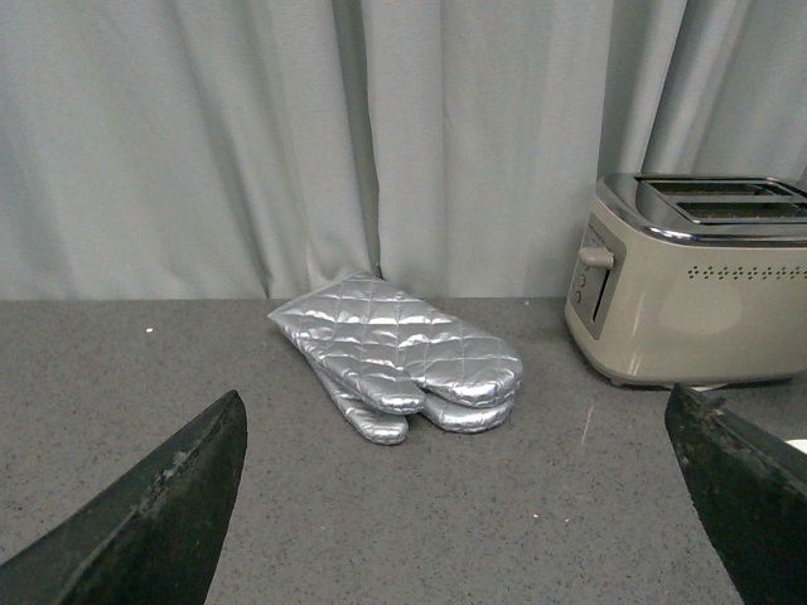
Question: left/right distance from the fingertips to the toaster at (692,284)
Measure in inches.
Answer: 9.9 in to the right

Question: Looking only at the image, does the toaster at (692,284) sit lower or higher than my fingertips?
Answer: higher

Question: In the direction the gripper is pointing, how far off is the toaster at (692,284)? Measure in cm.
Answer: approx. 32.3 cm

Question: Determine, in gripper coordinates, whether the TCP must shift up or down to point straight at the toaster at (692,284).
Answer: down

